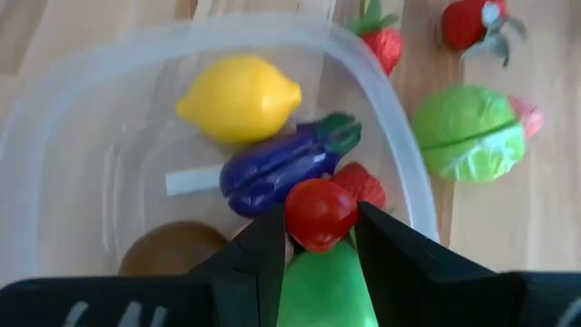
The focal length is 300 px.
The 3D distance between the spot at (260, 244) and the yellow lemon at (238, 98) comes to 7.9cm.
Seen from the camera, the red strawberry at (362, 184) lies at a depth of 12.8cm.
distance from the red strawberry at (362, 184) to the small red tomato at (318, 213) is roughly 3.8cm
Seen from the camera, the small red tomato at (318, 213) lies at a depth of 9.8cm.
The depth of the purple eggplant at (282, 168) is 12.9cm.
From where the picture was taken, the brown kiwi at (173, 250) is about 11.0cm away.
